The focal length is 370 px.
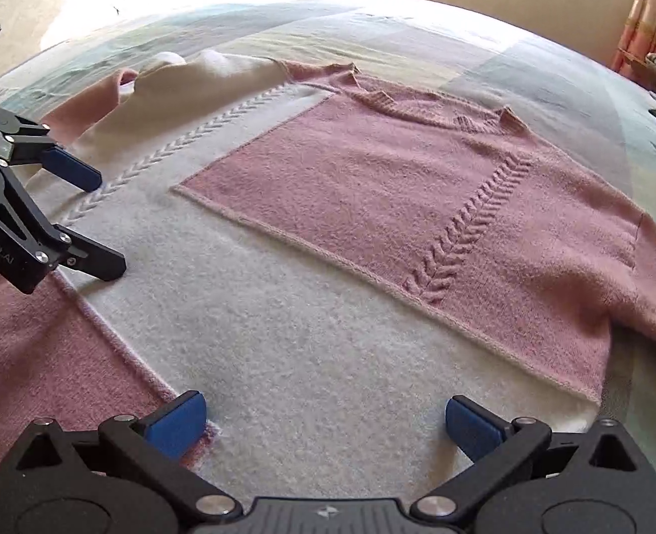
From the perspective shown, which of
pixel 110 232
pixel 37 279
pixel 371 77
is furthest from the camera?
pixel 371 77

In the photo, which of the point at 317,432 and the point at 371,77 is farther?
the point at 371,77

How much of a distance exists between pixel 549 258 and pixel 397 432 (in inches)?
5.47

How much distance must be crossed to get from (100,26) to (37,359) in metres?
1.279

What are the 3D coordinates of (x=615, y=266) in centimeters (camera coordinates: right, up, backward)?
(19.3, 0.6, -19.9)

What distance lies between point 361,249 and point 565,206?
0.175 m

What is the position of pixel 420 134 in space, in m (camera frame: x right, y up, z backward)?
(0.078, 0.113, -0.299)

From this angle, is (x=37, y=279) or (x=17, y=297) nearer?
(x=37, y=279)

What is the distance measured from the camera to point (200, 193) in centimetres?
23.7

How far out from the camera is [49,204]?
0.780 feet

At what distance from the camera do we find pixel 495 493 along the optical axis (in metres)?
0.057

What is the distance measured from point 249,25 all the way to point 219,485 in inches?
28.58

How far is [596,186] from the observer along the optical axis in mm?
261

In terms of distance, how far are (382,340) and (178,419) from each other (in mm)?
96

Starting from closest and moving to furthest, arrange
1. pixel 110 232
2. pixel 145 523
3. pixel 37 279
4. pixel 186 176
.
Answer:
1. pixel 145 523
2. pixel 37 279
3. pixel 110 232
4. pixel 186 176

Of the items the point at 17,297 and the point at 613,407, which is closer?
the point at 613,407

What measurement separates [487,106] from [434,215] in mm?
231

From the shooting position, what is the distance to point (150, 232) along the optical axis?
0.695 ft

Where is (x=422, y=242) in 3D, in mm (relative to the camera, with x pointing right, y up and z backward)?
(53, 14, -206)

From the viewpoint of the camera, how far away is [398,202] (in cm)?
22.9

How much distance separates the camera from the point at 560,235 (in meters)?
0.219

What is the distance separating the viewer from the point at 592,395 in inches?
5.58

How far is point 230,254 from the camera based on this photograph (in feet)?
0.656
